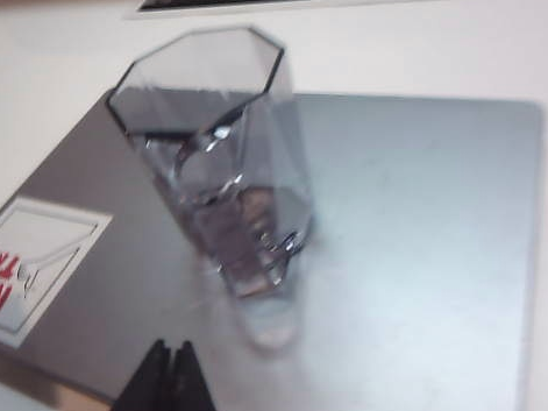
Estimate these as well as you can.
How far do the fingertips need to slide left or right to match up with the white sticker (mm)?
Left by 127 millimetres
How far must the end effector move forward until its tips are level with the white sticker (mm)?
164 millimetres
